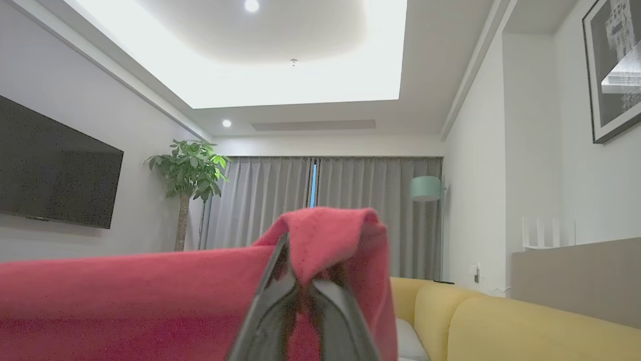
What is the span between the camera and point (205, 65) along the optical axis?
299.2 cm

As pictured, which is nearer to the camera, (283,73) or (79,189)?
(79,189)

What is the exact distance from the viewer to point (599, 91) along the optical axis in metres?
1.38

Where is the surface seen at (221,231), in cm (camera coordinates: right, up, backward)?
(-126.1, -64.0, -392.3)

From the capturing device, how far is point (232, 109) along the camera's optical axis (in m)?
3.59

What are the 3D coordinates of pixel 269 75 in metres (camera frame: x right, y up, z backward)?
(-0.485, 0.976, -3.085)

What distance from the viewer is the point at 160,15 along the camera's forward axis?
8.033 feet

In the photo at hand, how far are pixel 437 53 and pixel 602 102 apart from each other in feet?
4.35

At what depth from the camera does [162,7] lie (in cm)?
236.6

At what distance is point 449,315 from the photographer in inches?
56.66

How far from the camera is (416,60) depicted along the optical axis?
259.8cm

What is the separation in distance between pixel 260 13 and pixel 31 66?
63.89 inches

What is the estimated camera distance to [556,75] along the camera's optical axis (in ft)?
5.97

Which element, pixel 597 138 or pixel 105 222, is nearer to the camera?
pixel 597 138

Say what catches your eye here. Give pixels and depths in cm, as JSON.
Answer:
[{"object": "yellow sofa", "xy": [533, 343], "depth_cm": 66.8}, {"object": "potted plant", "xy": [188, 171], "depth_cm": 327.2}, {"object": "wall television", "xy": [23, 158], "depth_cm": 193.5}]

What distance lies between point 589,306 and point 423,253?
2550mm

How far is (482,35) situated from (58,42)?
2990mm

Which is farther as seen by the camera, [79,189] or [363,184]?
[363,184]
